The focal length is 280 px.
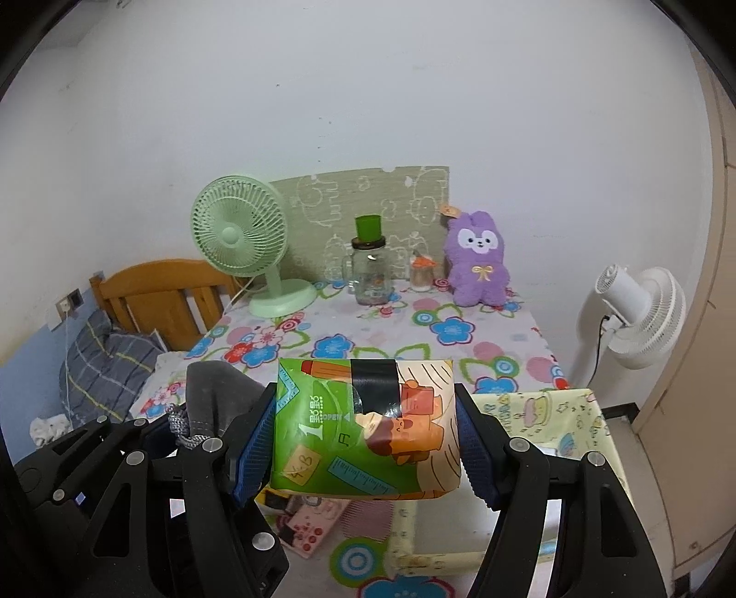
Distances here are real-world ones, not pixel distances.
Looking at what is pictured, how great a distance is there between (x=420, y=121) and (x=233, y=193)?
428 mm

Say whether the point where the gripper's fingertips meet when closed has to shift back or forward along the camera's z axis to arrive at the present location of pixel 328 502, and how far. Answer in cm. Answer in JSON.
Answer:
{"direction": "forward", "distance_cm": 11.9}

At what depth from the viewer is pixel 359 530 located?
0.225 metres

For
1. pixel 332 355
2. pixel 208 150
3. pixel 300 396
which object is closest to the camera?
pixel 300 396

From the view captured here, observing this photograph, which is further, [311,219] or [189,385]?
[311,219]

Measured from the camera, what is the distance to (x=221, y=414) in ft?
0.365

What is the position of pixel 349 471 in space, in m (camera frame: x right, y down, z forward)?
(-0.006, 0.055, 0.089)

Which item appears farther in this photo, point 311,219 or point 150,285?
point 150,285

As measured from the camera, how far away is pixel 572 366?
2.583 feet

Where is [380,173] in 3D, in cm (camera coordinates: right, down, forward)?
(3.5, -32.9, 60.0)

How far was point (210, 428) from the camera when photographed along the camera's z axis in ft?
0.342

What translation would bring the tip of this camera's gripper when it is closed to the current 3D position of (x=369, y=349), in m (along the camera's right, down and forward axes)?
(0.005, 0.022, 0.355)

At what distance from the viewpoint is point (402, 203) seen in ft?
2.067

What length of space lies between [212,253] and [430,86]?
599 millimetres

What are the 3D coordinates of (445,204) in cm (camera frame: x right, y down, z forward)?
(18.9, -26.2, 61.3)

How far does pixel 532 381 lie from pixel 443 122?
0.558 metres

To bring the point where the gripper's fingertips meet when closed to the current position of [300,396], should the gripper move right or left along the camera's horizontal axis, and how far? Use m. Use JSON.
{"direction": "left", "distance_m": 0.025}

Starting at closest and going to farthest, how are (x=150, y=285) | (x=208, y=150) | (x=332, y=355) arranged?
(x=332, y=355) → (x=208, y=150) → (x=150, y=285)

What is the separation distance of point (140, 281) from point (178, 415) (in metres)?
1.067

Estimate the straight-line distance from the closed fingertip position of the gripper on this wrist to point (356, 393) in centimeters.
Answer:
2.9

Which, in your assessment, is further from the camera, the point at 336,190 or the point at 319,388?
the point at 336,190

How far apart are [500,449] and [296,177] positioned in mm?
703

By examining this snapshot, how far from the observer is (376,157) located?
0.581m

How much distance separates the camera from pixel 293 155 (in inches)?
23.44

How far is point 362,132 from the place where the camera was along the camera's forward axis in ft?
1.809

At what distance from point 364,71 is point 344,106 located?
0.334 feet

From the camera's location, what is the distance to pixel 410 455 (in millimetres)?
92
